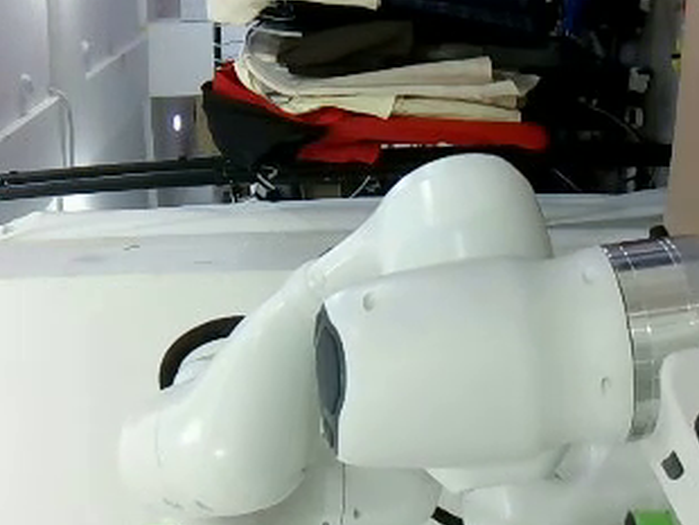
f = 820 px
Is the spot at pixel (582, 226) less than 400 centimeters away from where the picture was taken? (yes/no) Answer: yes
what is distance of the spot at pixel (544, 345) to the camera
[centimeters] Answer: 30.7 centimeters.
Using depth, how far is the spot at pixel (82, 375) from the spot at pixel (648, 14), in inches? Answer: That's roughly 91.9 inches.
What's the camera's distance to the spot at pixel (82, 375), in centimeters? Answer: That's 191.6 centimeters.
